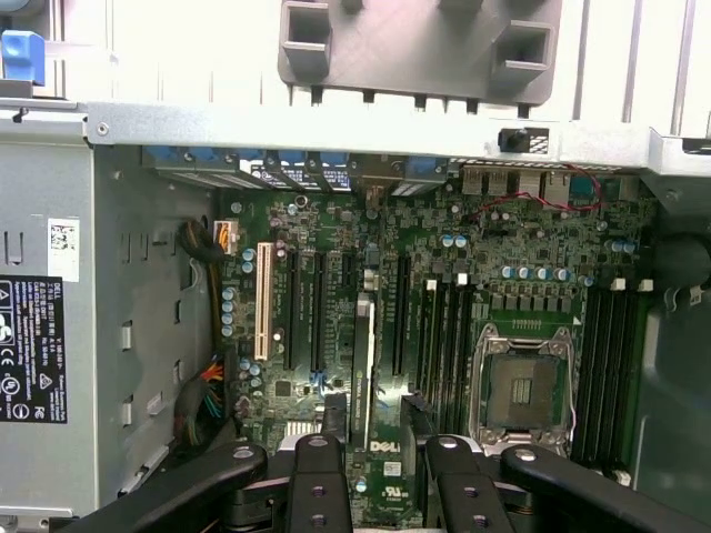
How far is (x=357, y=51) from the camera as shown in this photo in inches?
12.78

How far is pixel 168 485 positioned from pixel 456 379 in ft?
0.896

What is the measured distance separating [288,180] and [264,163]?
0.156 ft

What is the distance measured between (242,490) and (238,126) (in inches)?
5.16

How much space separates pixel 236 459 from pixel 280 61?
302 mm

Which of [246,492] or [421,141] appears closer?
[246,492]

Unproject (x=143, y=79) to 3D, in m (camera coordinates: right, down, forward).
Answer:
(-0.162, -0.148, 0.332)

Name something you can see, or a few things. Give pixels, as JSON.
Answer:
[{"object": "thin pale strip", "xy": [370, 353]}]

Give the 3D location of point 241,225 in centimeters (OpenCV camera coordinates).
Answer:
(-8.3, -3.4, 32.3)

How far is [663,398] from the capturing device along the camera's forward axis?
1.014 ft

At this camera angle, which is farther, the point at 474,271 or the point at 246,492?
the point at 474,271

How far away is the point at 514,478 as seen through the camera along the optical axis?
3.78 inches

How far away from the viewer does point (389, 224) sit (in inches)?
12.73

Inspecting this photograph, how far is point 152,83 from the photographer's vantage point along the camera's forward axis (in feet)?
1.090

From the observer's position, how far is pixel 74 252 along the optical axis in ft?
0.591

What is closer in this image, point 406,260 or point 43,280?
point 43,280

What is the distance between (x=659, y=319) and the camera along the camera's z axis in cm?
31.9

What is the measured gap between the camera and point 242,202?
0.322 meters
